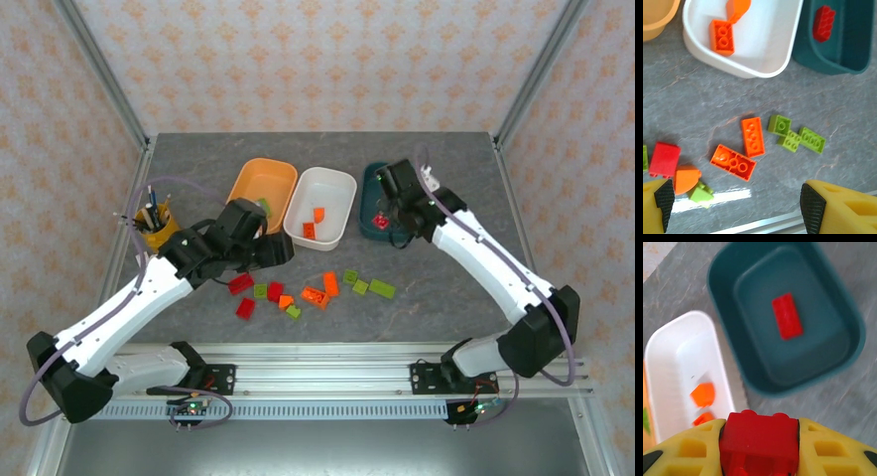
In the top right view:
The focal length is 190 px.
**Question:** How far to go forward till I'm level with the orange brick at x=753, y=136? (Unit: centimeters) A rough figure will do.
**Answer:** 21 centimeters.

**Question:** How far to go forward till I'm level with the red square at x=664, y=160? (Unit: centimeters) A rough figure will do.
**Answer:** 12 centimeters.

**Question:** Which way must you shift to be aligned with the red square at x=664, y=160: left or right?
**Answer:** Left.

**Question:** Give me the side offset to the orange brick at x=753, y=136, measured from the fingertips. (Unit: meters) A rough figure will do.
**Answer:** 0.03 meters to the right.

